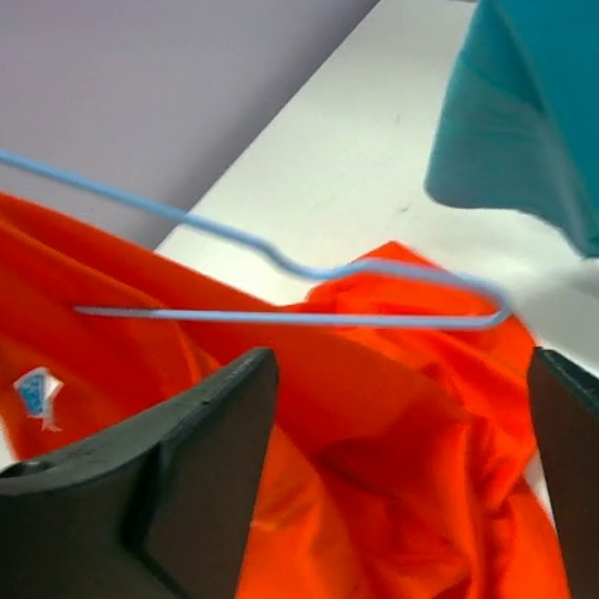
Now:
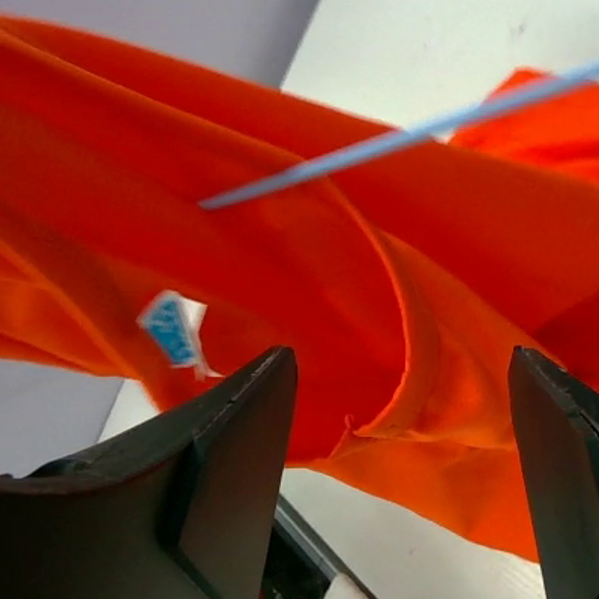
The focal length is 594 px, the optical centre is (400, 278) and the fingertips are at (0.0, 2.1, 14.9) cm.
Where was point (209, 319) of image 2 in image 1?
[64, 391]
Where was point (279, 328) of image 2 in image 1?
[119, 404]
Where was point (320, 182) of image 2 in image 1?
[174, 321]
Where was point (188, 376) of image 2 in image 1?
[38, 425]
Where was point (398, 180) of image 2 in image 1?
[235, 332]
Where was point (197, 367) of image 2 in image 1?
[45, 420]
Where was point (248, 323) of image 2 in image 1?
[95, 398]
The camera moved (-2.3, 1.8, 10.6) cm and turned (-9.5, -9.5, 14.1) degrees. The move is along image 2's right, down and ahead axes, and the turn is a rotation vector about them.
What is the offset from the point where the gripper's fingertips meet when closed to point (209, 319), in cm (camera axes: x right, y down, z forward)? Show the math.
Match in image 1: (64, 391)
Lens distortion: too large to triangulate
Depth ≈ 18.1 cm
Right of the camera = (x - centre x) * depth / focal length = (209 - 400) * 18.1 / 594 = -5.8 cm
Down from the camera = (y - centre y) * depth / focal length = (319 - 278) * 18.1 / 594 = 1.2 cm
From the fingertips = (right, down, depth) - fingertips = (-5.8, 1.2, 18.1) - (0.0, 2.1, 14.9) = (-5.8, -0.9, 3.2) cm
Between the fingers? no
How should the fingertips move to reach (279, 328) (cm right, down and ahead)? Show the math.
Match in image 1: (119, 404)
Lens distortion: too large to triangulate
Depth ≈ 19.0 cm
Right of the camera = (x - centre x) * depth / focal length = (279 - 400) * 19.0 / 594 = -3.9 cm
Down from the camera = (y - centre y) * depth / focal length = (328 - 278) * 19.0 / 594 = 1.6 cm
From the fingertips = (right, down, depth) - fingertips = (-3.9, 1.6, 19.0) - (0.0, 2.1, 14.9) = (-3.9, -0.5, 4.1) cm
Between the fingers? no
